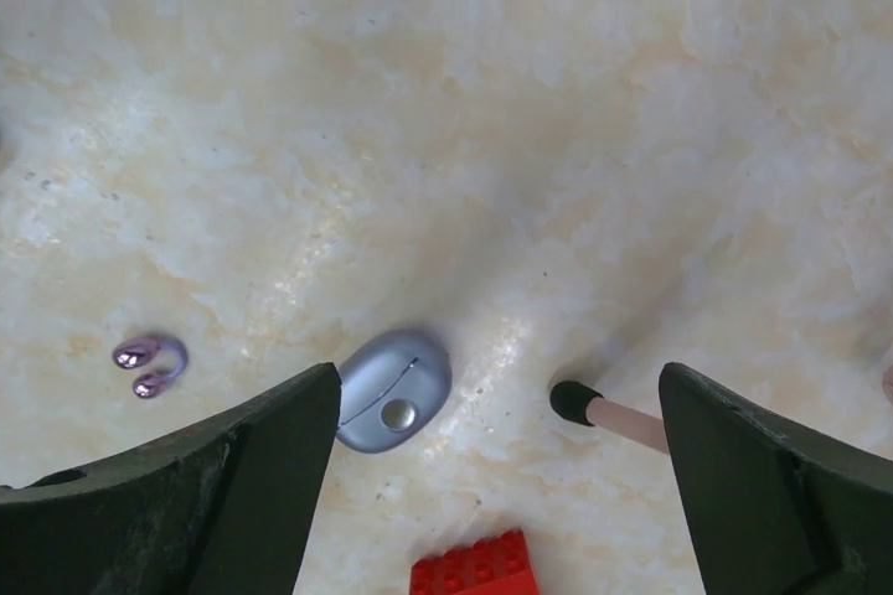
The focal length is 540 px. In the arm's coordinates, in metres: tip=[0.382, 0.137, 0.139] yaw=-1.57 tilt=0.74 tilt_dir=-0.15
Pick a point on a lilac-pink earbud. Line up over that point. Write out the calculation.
Lilac-pink earbud: at (139, 350)
Going straight down, the gripper lands at: (471, 309)
Offset right in the picture ≈ -0.153 m
Offset up in the picture ≈ -0.017 m
Picture right, in the arm's axes = (cos(yaw), sin(yaw)) = (cos(-1.57), sin(-1.57)) = (0.001, -1.000)
Picture up, in the arm's axes = (-sin(yaw), cos(yaw)) = (1.000, 0.001)
Move = offset right × picture right + offset up × picture up = -0.153 × (0.001, -1.000) + (-0.017) × (1.000, 0.001) = (-0.017, 0.153) m
New position = tip + move = (0.382, 0.137) + (-0.017, 0.153) = (0.365, 0.290) m
Distance to move = √((-0.017)² + 0.153²) = 0.154 m
Lined up to begin with (within 0.02 m)? 0.154 ≥ 0.02, so no
